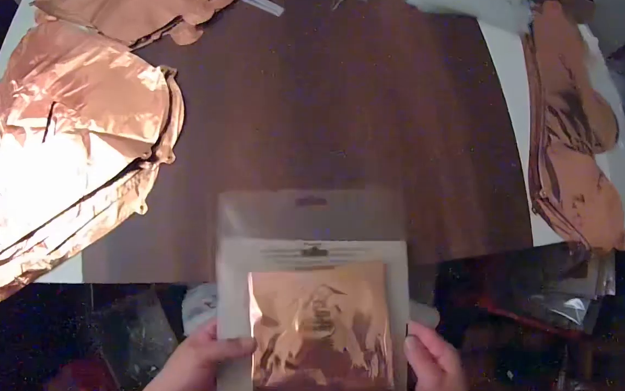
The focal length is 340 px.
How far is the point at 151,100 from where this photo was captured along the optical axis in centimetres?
36.0

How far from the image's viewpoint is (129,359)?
27.8cm

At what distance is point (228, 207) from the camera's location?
13.74 inches

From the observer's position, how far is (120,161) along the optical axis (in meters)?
0.341

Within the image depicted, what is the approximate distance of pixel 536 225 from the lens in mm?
370

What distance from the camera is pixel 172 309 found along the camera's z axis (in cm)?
30.3

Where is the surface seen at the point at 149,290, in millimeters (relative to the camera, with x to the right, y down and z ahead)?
(-170, 97, 311)

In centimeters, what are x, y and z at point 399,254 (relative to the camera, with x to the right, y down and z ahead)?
(9.1, 6.2, 34.1)

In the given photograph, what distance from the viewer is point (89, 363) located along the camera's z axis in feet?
0.883

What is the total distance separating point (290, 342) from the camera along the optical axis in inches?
11.76

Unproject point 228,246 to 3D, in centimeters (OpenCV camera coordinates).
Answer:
(-8.5, 5.1, 33.2)

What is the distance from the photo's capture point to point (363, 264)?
13.17 inches
